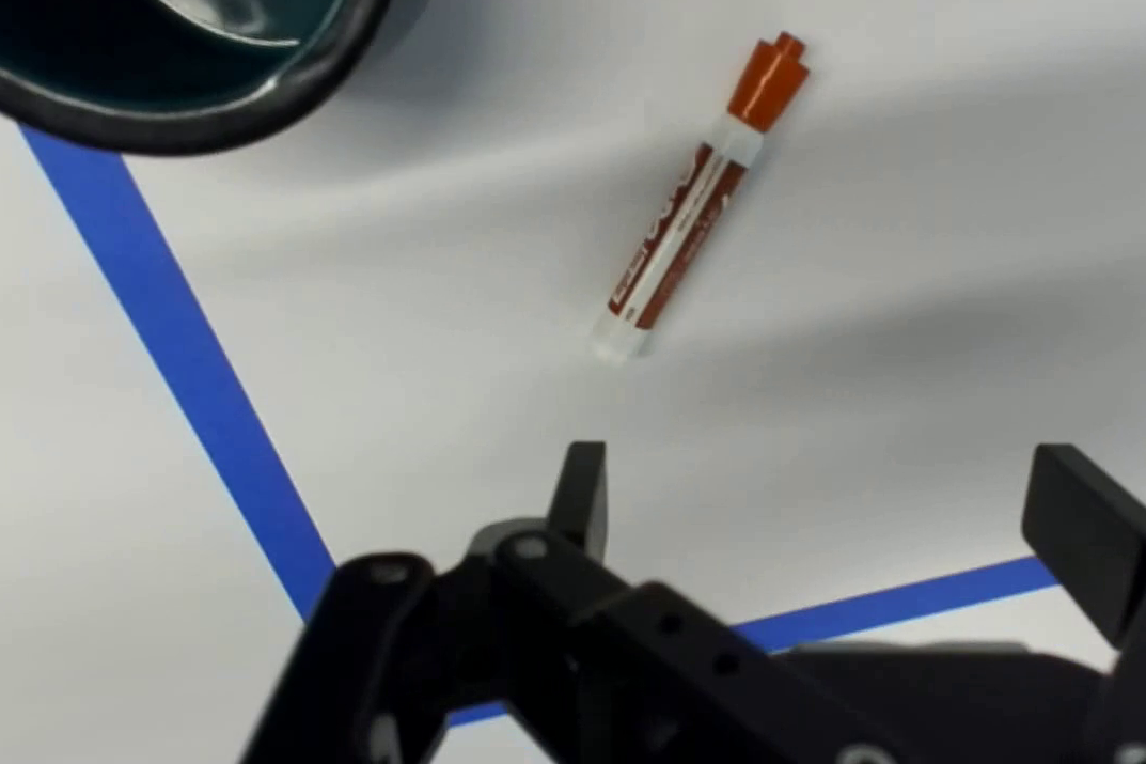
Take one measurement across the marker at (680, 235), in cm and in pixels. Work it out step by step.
Physical size ≈ 12.6 cm
Edges: (608, 359), (796, 37)
Size in the image = √((796 - 608)² + (359 - 37)²) = 373 px
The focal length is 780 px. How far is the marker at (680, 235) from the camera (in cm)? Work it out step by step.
Distance = focal length × physical size / size in the image = 780 × 12.6 / 373 = 26.3 cm
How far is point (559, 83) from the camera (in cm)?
24.6
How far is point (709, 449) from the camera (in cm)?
31.7
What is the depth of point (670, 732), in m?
0.084
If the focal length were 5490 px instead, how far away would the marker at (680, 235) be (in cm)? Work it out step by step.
Distance = focal length × physical size / size in the image = 5490 × 12.6 / 373 = 185.5 cm
